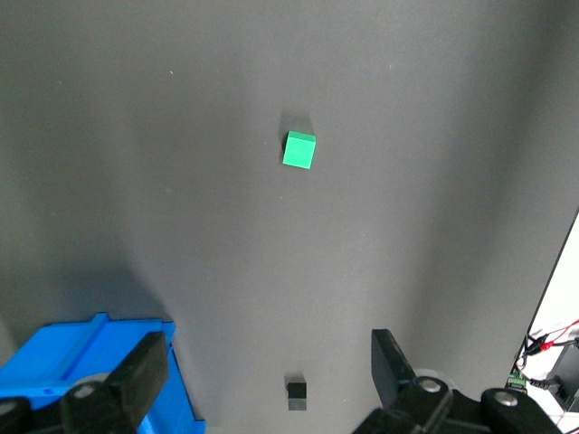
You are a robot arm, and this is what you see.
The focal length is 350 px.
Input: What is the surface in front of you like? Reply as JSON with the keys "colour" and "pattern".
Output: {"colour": "grey", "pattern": "plain"}
Input: How far away from the viewer does the green cube seen at 298,150 sit? Answer in a sentence.
Output: The camera is 43.3 cm from the green cube seen at 298,150.
Input: Give the depth of the black cube seen at 296,391 relative to the camera. Tell me briefly.
Output: I'd say 65.5 cm.
Input: For this image, determine the depth of pixel 191,378. Tell me briefly.
Output: Pixel 191,378 sits about 67.2 cm away.
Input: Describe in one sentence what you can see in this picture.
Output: A small green cube and a small black block sit on a plain grey surface, with a blue plastic object at the lower left, black gripper parts along the bottom edge, and some wiring on a white area at the right.
